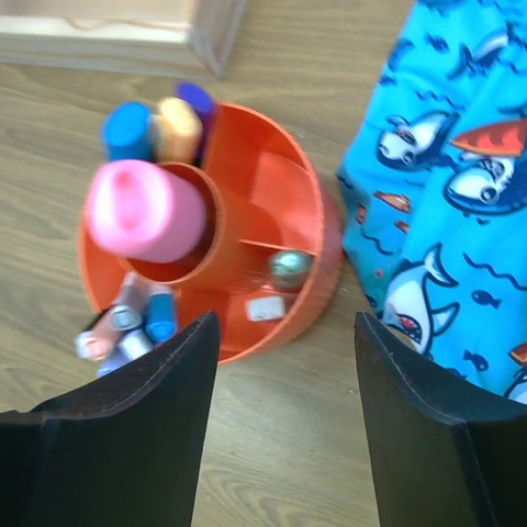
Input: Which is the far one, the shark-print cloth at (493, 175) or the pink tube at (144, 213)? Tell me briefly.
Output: That's the shark-print cloth.
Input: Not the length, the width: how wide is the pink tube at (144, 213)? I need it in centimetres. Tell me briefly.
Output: I'd put it at 5.1 centimetres.
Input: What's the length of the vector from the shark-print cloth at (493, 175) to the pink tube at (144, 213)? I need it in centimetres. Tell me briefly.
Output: Approximately 19.2 centimetres.
